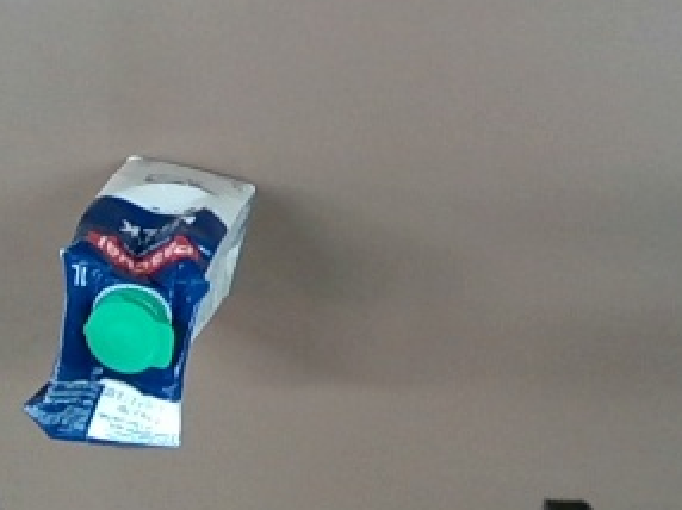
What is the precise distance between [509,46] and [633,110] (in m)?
0.08

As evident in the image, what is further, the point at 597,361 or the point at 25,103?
the point at 597,361

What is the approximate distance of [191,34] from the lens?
1.682 ft

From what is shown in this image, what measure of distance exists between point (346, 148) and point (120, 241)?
0.18m

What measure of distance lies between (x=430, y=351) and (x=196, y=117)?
0.647ft

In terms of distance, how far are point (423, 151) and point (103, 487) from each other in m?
0.29

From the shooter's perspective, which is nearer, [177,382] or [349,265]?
[177,382]

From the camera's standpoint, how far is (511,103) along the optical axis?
1.718 ft

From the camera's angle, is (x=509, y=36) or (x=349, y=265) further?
(x=349, y=265)

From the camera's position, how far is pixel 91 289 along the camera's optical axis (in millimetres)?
361

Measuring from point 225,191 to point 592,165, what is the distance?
0.21 meters

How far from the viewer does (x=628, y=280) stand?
55.2cm

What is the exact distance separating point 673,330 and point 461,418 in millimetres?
139

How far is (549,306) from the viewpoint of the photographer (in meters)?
0.56

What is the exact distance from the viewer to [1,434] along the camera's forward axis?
1.904 feet

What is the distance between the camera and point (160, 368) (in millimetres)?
361

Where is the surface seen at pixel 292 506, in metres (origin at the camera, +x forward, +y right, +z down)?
(0.593, -0.031, 0.158)

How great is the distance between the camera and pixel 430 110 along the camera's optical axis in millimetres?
525

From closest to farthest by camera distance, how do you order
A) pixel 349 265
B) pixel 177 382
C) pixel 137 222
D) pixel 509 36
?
1. pixel 177 382
2. pixel 137 222
3. pixel 509 36
4. pixel 349 265

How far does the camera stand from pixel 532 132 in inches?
20.80

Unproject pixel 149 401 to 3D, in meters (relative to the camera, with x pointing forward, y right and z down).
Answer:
(0.365, -0.075, 0.057)

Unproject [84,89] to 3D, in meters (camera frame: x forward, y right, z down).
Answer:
(0.521, -0.146, -0.095)

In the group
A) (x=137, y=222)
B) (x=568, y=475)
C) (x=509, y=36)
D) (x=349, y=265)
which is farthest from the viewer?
(x=568, y=475)
